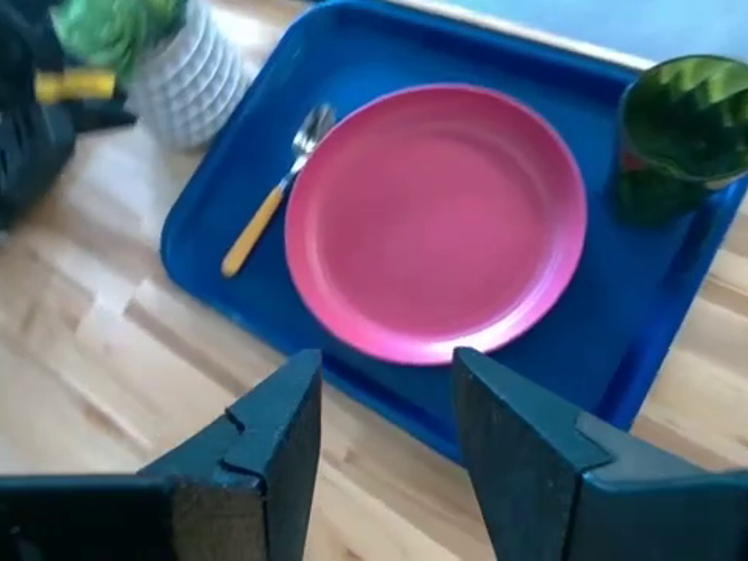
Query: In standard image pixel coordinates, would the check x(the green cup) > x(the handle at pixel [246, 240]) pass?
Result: Yes
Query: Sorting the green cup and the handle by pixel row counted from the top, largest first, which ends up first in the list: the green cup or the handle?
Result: The handle
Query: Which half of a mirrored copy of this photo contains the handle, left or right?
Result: Right
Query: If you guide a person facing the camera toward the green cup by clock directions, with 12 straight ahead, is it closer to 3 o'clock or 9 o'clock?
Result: 9 o'clock
